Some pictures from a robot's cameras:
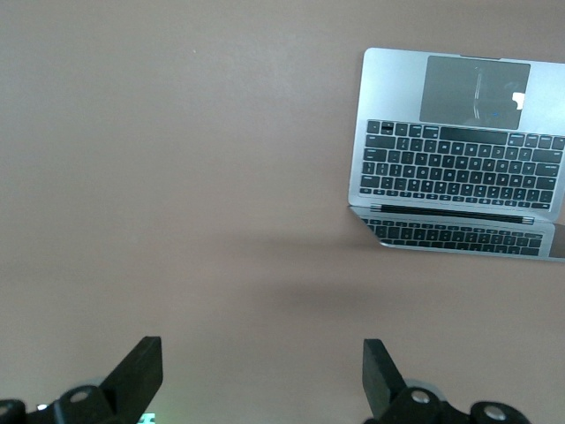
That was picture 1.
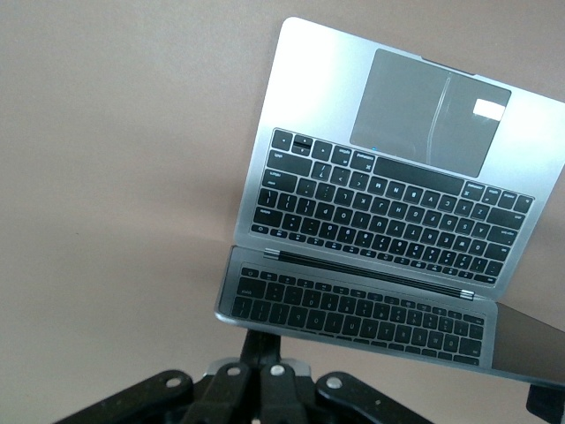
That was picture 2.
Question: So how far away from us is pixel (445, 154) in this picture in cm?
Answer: 32.5cm

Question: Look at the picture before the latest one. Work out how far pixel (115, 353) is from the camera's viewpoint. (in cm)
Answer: 54.5cm

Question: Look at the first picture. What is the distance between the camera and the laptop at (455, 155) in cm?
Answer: 46.8cm

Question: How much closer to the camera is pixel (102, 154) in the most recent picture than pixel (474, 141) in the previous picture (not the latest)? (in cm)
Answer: 15.5cm

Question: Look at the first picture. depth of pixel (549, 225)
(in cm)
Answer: 47.5cm

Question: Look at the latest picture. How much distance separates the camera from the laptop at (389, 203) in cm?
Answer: 33.5cm

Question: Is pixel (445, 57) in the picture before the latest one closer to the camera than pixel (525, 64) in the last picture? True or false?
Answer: false

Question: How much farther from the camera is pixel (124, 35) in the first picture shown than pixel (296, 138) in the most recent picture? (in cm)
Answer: 14.2cm

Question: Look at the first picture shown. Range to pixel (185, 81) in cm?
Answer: 46.3cm

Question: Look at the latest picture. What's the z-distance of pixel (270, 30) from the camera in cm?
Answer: 29.1cm

